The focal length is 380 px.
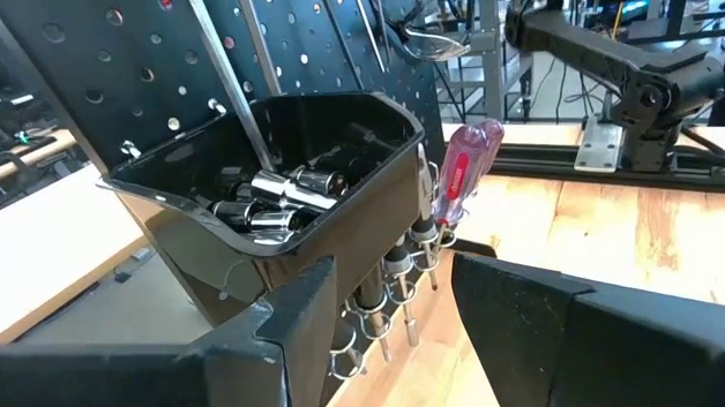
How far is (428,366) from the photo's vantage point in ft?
1.189

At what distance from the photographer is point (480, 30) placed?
1.884 m

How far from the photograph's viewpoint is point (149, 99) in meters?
0.184

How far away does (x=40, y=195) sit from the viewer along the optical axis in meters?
1.204

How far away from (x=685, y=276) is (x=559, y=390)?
0.434 m

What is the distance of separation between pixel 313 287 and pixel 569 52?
1.920 feet

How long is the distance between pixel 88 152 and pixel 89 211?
1.012 meters

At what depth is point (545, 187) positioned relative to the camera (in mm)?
552

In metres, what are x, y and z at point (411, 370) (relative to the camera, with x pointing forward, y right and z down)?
(0.363, 0.048, 0.164)

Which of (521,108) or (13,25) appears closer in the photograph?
(13,25)

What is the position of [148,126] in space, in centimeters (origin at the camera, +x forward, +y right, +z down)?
(18.5, -10.6, -3.8)

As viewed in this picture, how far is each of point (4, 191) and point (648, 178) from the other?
241.8cm

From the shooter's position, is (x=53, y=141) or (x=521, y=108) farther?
(x=521, y=108)

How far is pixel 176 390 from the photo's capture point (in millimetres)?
36

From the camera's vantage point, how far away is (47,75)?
154mm

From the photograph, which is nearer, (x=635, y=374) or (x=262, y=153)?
(x=635, y=374)

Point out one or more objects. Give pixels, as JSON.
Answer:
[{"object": "clear red handle", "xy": [466, 171]}]

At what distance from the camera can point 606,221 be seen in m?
0.463
